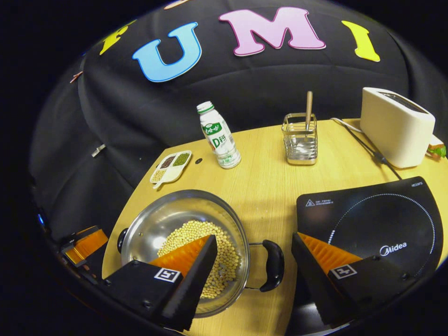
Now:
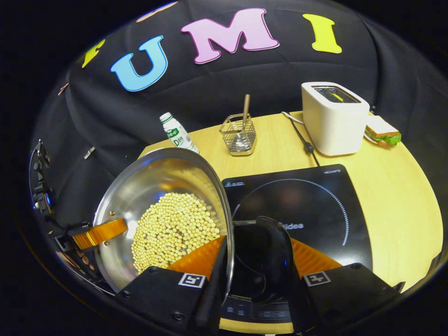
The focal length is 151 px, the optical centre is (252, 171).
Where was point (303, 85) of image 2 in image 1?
[367, 90]
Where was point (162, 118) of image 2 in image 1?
[200, 108]
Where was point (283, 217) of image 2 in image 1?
[384, 242]
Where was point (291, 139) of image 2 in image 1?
[355, 149]
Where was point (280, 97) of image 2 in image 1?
[324, 102]
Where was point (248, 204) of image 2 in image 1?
[344, 228]
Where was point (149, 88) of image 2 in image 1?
[176, 79]
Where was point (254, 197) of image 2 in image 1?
[349, 218]
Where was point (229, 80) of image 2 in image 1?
[272, 78]
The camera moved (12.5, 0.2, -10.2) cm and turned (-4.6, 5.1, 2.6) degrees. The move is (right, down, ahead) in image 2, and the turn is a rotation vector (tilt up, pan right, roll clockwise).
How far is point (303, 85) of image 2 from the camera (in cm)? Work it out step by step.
In image 1: (367, 90)
Lens distortion: too large to triangulate
Depth ≈ 37.6 cm
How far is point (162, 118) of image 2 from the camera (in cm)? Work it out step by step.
In image 1: (200, 108)
Lens distortion: too large to triangulate
Depth ≈ 38.3 cm
